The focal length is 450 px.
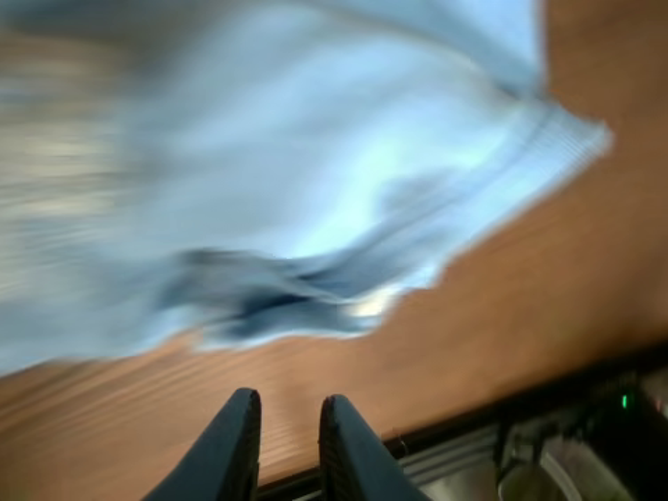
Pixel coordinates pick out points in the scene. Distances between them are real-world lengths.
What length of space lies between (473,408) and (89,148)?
13.60 inches

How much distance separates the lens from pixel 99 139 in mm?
170

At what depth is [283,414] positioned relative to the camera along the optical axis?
30.4cm

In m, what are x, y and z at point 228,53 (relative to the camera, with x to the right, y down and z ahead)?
(-0.039, -0.074, 0.166)

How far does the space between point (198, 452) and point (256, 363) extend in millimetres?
210

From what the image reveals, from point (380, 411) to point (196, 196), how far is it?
225 mm

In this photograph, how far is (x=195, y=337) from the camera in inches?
9.54

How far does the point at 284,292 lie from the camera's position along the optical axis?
243mm

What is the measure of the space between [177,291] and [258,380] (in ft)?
0.292

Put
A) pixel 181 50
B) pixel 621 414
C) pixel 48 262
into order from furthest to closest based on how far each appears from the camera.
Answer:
1. pixel 621 414
2. pixel 48 262
3. pixel 181 50

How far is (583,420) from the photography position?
38.0cm

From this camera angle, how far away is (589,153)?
0.266m

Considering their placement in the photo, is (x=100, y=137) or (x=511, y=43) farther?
(x=511, y=43)

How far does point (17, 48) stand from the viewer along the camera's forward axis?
145 millimetres

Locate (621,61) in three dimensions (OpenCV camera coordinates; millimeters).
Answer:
(143, -95, 239)

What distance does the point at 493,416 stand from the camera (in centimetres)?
38.0

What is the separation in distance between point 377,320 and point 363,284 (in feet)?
0.122

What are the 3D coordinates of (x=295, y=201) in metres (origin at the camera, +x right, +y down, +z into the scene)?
(-0.018, -0.023, 0.211)

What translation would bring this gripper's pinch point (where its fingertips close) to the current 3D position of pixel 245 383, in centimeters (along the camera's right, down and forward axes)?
(-4.6, 4.8, 18.1)

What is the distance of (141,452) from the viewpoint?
27.9 cm

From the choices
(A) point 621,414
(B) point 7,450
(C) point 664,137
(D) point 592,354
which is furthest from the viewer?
(D) point 592,354

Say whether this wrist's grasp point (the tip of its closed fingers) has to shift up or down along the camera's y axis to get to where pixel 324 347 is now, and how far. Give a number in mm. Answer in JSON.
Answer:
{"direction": "down", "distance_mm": 26}

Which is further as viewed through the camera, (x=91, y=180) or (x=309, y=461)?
(x=309, y=461)

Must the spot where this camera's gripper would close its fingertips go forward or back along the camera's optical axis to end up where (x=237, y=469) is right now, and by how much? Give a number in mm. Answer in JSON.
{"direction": "back", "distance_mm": 21}

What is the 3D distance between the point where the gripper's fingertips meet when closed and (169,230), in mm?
132

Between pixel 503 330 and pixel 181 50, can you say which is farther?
pixel 503 330

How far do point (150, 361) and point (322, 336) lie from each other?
10.0cm
